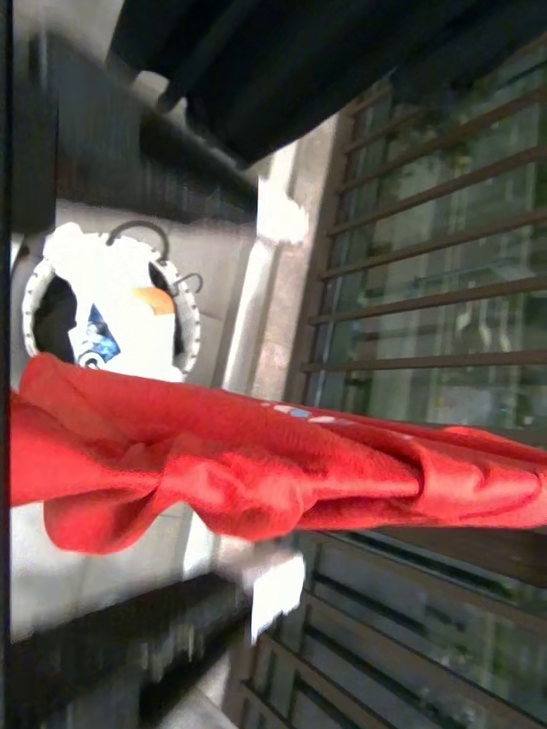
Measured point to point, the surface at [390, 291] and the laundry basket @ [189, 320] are 46.3 cm apart.
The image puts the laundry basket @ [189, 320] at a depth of 108.1 cm.
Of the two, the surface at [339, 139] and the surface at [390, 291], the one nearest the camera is the surface at [390, 291].
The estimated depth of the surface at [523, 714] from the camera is 66.8 cm.
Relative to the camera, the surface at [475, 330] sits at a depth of 91.7 cm.
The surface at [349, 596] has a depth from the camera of 97.9 cm.
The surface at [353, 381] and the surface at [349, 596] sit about 45.7 cm from each other.
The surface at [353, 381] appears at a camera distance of 115.5 cm.
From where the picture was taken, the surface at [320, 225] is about 140.5 cm away.
